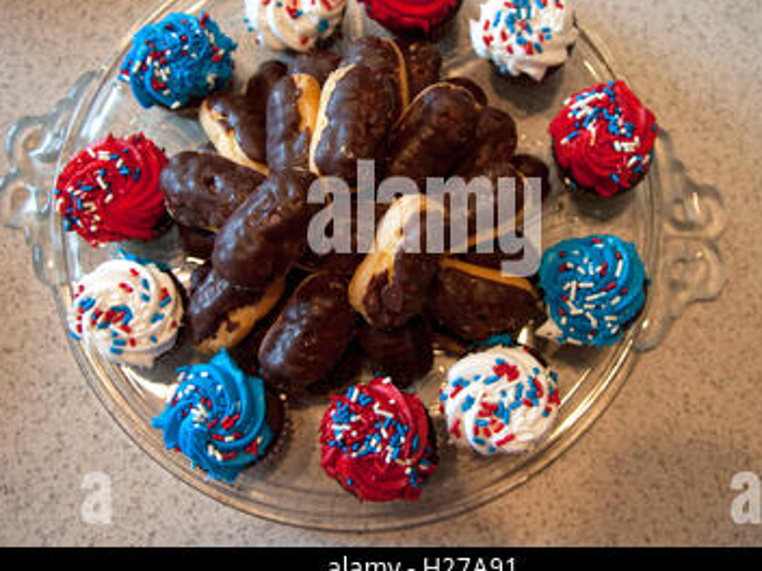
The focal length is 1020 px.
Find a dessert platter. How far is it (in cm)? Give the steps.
Location: (377, 303)
Endpoints: (1, 219), (715, 238)
Apparent span = sqrt((715 - 1)**2 + (238 - 219)**2) = 714 px
Actual span ~ 30.6 cm
Depth = focal length * actual span / apparent span = 1020 * 30.6 / 714 = 43.7 cm
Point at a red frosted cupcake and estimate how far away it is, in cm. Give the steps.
Location: (377, 442)
Endpoints: (347, 390), (414, 498)
Apparent span = sqrt((414 - 347)**2 + (498 - 390)**2) = 127 px
Actual span ~ 5.2 cm
Depth = focal length * actual span / apparent span = 1020 * 5.2 / 127 = 41.8 cm
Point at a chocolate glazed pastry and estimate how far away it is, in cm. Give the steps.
Location: (397, 267)
Endpoints: (375, 327), (421, 195)
Apparent span = sqrt((421 - 375)**2 + (327 - 195)**2) = 140 px
Actual span ~ 5.5 cm
Depth = focal length * actual span / apparent span = 1020 * 5.5 / 140 = 40.1 cm
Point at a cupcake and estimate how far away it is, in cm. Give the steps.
Location: (221, 418)
Endpoints: (174, 392), (271, 446)
Apparent span = sqrt((271 - 174)**2 + (446 - 392)**2) = 111 px
Actual span ~ 4.6 cm
Depth = focal length * actual span / apparent span = 1020 * 4.6 / 111 = 42.3 cm
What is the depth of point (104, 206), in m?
0.43
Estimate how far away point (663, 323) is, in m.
0.46
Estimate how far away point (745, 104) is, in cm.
50.1
